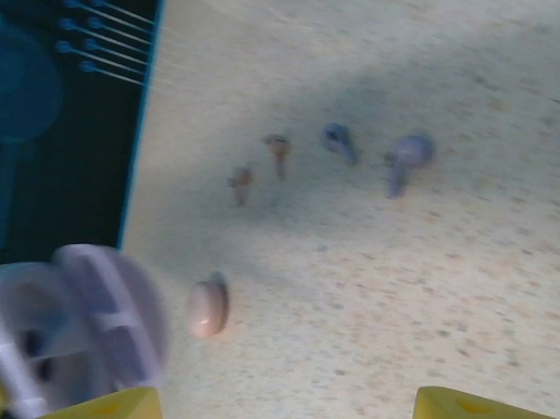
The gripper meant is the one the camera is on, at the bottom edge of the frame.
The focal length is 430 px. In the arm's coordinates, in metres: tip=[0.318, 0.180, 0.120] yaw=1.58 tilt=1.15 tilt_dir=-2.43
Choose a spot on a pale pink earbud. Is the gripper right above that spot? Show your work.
Pale pink earbud: pixel (208, 307)
Going straight down, the gripper lands at: (534, 396)
Error right in the image ≈ -0.243 m
Error up in the image ≈ 0.068 m
Image right, in the arm's axes = (cos(yaw), sin(yaw)) = (cos(1.58), sin(1.58)) = (-0.009, 1.000)
Image up, in the arm's axes = (-sin(yaw), cos(yaw)) = (-1.000, -0.009)
Move = error right × image right + error up × image up = -0.243 × (-0.009, 1.000) + 0.068 × (-1.000, -0.009) = (-0.066, -0.244) m
New position = tip + move = (0.318, 0.180) + (-0.066, -0.244) = (0.252, -0.064) m
Distance to move = √((-0.066)² + (-0.244)²) = 0.253 m
Lined up (within 0.02 m)? 0.253 ≥ 0.02, so no
